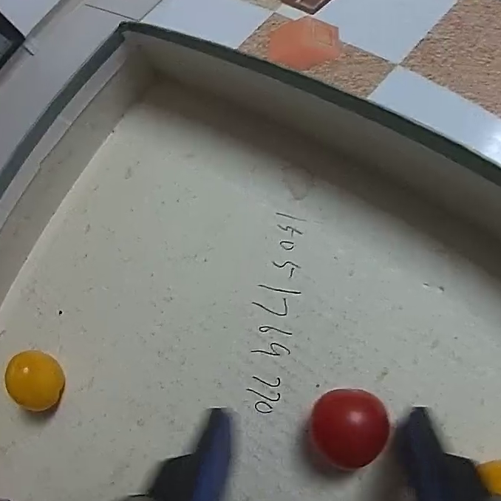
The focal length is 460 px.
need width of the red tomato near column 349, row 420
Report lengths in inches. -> 0.8
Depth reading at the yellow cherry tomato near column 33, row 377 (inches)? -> 5.2
